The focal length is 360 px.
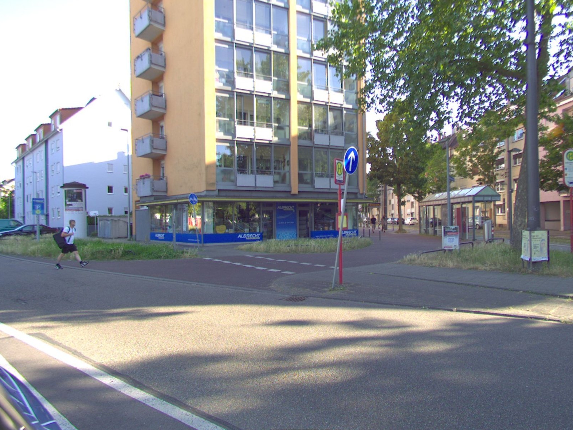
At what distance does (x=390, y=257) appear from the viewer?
1431 cm

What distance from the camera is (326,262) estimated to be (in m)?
13.6

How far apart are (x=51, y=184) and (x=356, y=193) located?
42.9m

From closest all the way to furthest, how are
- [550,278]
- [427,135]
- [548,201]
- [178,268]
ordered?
[550,278], [178,268], [427,135], [548,201]

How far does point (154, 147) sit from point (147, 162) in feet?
10.6

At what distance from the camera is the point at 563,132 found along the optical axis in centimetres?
2707

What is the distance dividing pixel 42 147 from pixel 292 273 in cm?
5525

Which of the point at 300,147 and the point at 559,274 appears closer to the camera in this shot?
the point at 559,274

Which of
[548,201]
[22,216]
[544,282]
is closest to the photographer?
[544,282]

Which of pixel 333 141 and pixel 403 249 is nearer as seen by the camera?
pixel 403 249

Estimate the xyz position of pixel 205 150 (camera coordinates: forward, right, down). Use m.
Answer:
(19.90, -4.46, -3.44)

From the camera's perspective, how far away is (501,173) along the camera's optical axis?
141 feet

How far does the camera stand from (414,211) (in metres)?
72.3

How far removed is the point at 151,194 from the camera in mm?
23937

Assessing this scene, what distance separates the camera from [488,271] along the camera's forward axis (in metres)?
10.4

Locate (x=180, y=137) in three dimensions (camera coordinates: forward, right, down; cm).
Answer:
(2311, -675, -480)

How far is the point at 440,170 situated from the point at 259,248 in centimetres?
4305

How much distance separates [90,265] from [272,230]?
14.2 meters

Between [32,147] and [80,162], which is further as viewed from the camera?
[32,147]

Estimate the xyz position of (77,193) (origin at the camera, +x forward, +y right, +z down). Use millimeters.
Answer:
(25398, -14390, -1458)

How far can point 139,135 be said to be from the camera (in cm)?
2782

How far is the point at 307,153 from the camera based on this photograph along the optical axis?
2406cm

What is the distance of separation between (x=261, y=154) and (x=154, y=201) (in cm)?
781
